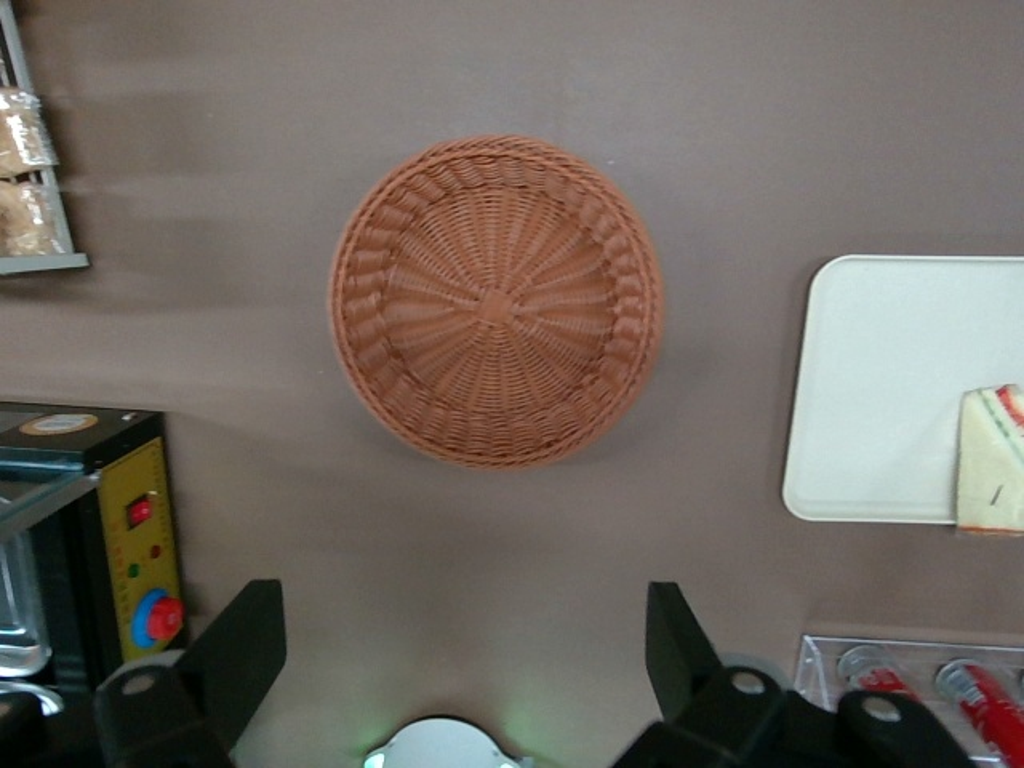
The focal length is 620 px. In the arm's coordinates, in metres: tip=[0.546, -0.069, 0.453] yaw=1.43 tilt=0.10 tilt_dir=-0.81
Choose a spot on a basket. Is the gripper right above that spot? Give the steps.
Basket: at (496, 280)
Spot straight below the gripper: (529, 336)
Gap right in the picture: about -0.030 m
Gap up in the picture: about 0.051 m
Picture right, in the arm's axes = (cos(yaw), sin(yaw)) = (cos(1.43), sin(1.43)) = (0.140, 0.990)
Picture up, in the arm's axes = (-sin(yaw), cos(yaw)) = (-0.990, 0.140)
Move = gap right * picture right + gap up * picture up = -0.030 * (0.140, 0.990) + 0.051 * (-0.990, 0.140) = (-0.055, -0.023) m
Goal = tip + move = (0.546, -0.069) + (-0.055, -0.023) = (0.491, -0.092) m
Distance to move = sqrt((-0.055)^2 + (-0.023)^2) = 0.060 m
Lined up (within 0.02 m)? 0.060 >= 0.02, so no
